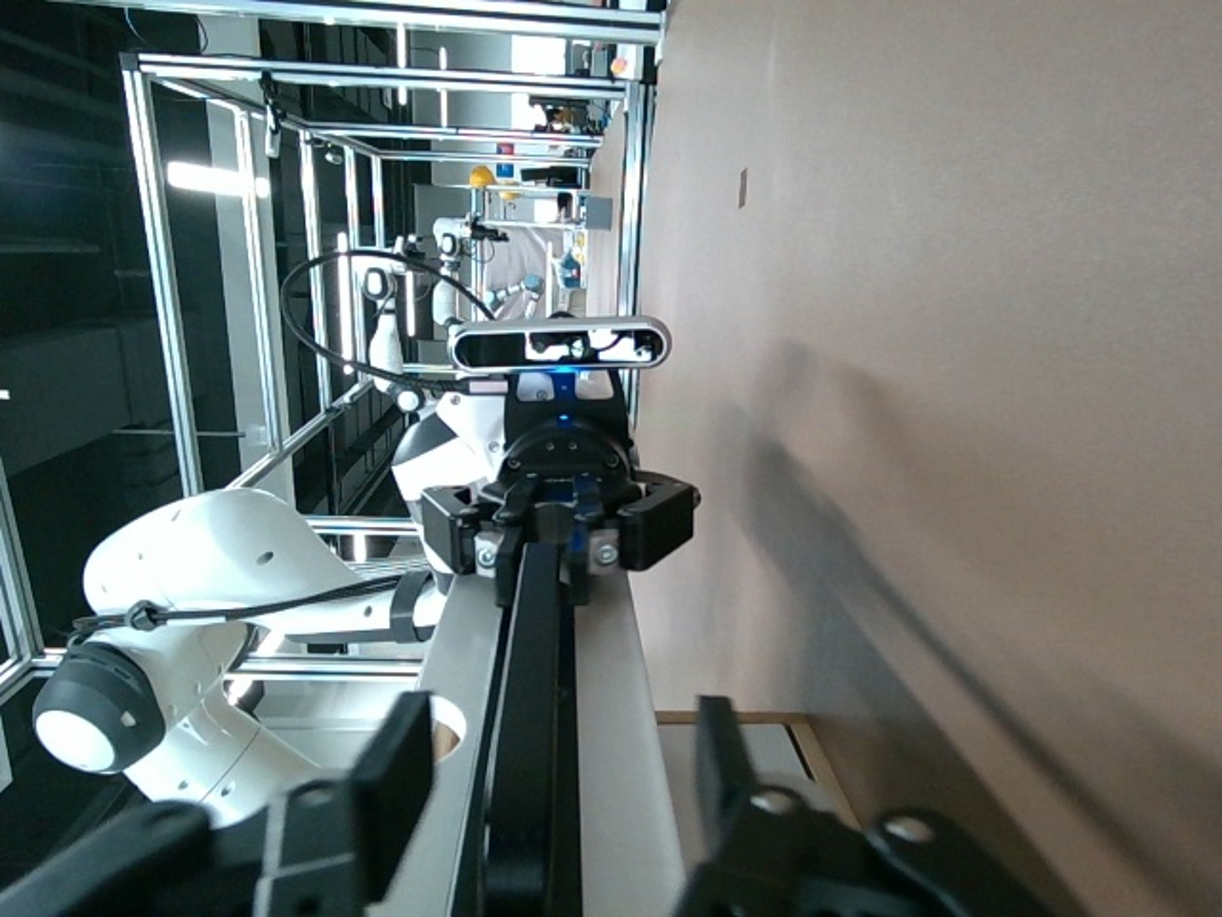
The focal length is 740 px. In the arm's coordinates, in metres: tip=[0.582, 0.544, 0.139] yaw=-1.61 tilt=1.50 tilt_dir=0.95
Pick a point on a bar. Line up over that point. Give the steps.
Bar: at (543, 746)
Where the gripper would land: (1162, 724)
Offset right in the picture ≈ -0.025 m
Offset up in the picture ≈ -0.001 m
Picture right, in the arm's axes = (cos(yaw), sin(yaw)) = (cos(-1.61), sin(-1.61)) = (-0.039, -0.999)
Picture up, in the arm's axes = (-sin(yaw), cos(yaw)) = (0.999, -0.039)
Move = offset right × picture right + offset up × picture up = -0.025 × (-0.039, -0.999) + (-0.001) × (0.999, -0.039) = (0.000, 0.025) m
Target = tip + move = (0.582, 0.544) + (0.000, 0.025) = (0.582, 0.569) m
Distance to move = √(0.000² + 0.025²) = 0.025 m
Already lined up (within 0.02 m)? 0.025 ≥ 0.02, so no
